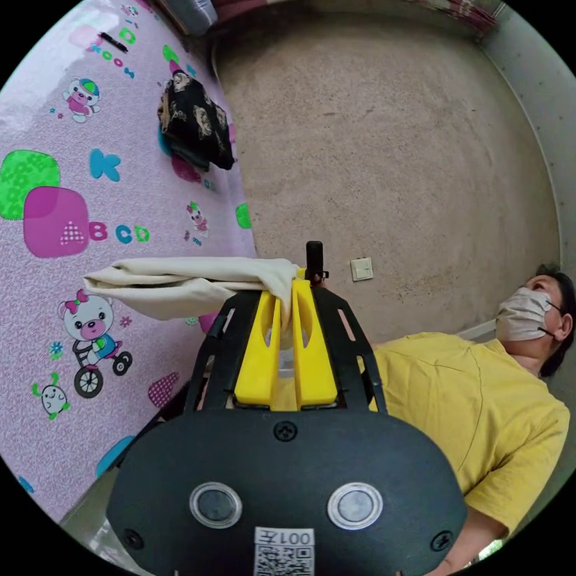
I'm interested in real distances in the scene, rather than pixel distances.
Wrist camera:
Prompt: I'm wondering how far the point at (424, 170) is from the point at (326, 124). No need to be exact.
Response: They're about 19 inches apart.

Prompt: Report the depth value at the point at (219, 367). No need to be exact.
Response: Maybe 3 inches.

Prompt: Report the point-to-point distance between the point at (219, 367) and the point at (351, 281). No need to be exact.
Response: I'd say 30 inches.

Prompt: Tell me the distance from the viewpoint to the point at (366, 296). No need to be exact.
Response: I'd estimate 31 inches.

Prompt: Estimate how far from the lens the point at (347, 210) is. No need to be exact.
Response: It's about 28 inches away.

Prompt: Along the viewing direction, how far away is the point at (424, 170)? No need to be exact.
Response: Estimated at 25 inches.

Prompt: Can you tell how far the point at (412, 155) is from the camera? No need to be exact.
Response: I'd say 25 inches.

